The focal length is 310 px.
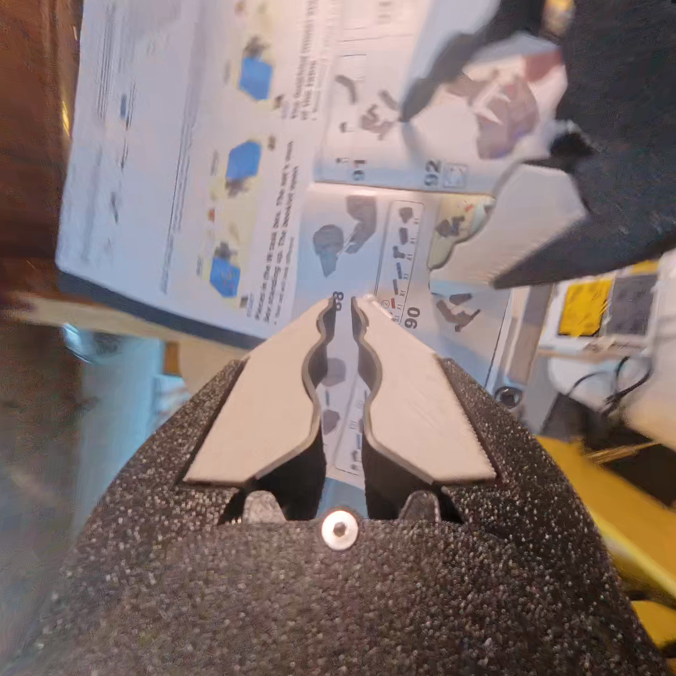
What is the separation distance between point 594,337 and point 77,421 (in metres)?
5.095

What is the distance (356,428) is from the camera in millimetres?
201

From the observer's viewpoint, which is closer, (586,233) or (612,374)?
(586,233)

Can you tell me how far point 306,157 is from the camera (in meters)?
0.195

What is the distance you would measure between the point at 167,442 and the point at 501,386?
15.0 centimetres

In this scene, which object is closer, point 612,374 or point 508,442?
point 508,442

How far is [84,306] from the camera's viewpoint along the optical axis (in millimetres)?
2226

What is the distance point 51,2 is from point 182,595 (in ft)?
13.613

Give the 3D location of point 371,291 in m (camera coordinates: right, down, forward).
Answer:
(0.021, -0.028, 0.183)

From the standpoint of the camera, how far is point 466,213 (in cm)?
16.0

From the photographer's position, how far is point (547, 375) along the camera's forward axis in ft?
1.079

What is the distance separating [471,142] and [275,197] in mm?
121

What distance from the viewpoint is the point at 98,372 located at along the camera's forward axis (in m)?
3.778

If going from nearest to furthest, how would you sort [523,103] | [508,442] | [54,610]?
[54,610]
[508,442]
[523,103]

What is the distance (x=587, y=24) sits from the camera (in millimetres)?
59

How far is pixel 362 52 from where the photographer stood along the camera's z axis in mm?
172

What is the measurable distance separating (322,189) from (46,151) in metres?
3.936

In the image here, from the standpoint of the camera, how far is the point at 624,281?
25.1 cm

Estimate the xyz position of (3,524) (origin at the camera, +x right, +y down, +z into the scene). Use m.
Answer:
(-3.227, 1.804, 3.189)

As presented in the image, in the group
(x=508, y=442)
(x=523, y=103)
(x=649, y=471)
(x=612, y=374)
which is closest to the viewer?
(x=508, y=442)

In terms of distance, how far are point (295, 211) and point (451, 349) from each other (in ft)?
0.428

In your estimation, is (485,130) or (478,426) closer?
(478,426)

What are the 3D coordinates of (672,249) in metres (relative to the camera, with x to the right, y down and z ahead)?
(0.071, -0.019, 0.062)
